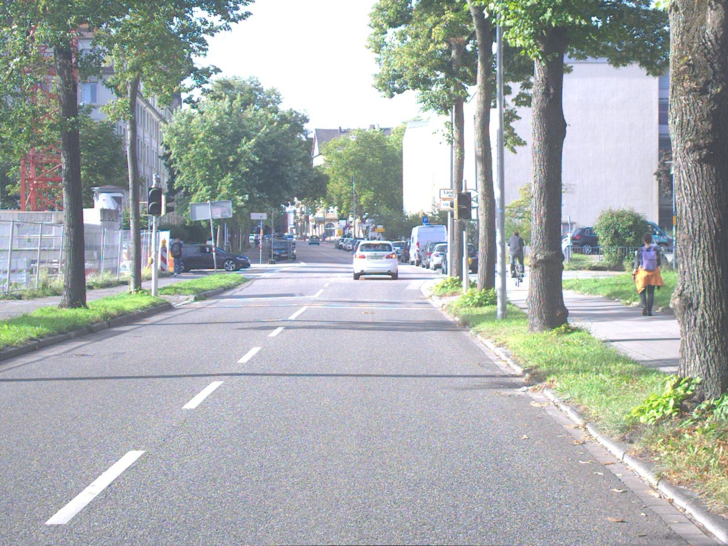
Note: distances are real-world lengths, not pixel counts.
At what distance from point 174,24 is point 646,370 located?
60.1 feet

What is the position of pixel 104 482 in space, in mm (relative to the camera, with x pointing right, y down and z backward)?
(-1669, 1341, -10039)

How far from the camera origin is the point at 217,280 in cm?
5391

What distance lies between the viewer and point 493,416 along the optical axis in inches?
555

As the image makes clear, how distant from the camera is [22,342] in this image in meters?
23.0

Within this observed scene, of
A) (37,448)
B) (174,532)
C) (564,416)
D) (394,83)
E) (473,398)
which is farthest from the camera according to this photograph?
(394,83)

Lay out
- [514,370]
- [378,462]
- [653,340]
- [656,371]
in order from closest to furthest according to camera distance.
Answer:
[378,462]
[656,371]
[514,370]
[653,340]

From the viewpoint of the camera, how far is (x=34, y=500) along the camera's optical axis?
369 inches

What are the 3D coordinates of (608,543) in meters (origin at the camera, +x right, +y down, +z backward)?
(1.25, 1.37, -7.95)

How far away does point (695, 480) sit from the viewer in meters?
9.46

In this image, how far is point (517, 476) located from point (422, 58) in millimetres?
35217

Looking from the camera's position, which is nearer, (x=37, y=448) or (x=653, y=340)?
(x=37, y=448)

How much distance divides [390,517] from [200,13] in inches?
989

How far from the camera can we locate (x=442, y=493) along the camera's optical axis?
962cm

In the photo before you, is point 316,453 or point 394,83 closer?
point 316,453

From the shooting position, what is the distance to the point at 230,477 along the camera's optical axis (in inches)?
399

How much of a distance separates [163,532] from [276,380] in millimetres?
9262

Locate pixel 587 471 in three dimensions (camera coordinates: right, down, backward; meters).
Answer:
(1.51, 1.33, -10.51)

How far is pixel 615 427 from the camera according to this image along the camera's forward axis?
1211 centimetres

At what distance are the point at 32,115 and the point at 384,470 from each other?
773 inches

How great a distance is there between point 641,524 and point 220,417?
580 centimetres

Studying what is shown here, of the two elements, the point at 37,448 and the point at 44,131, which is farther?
the point at 44,131

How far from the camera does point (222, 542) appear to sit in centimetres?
788
